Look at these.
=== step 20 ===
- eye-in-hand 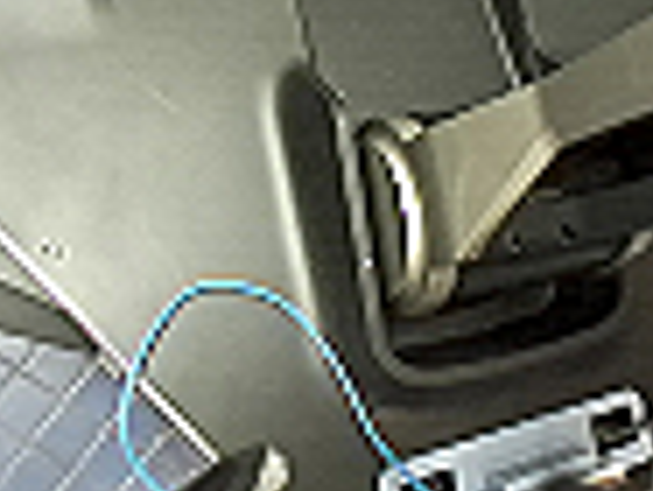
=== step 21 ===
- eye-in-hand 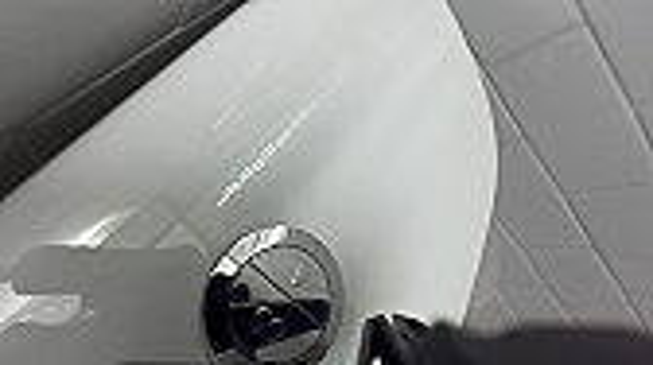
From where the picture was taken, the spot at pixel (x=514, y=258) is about 46 cm away.
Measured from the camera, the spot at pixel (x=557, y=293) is 46 cm away.
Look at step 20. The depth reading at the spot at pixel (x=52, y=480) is 65 cm.
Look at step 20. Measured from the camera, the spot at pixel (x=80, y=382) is 66 cm away.
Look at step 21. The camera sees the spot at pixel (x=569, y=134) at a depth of 31 cm.
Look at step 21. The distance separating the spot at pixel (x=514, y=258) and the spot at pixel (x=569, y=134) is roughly 21 cm.
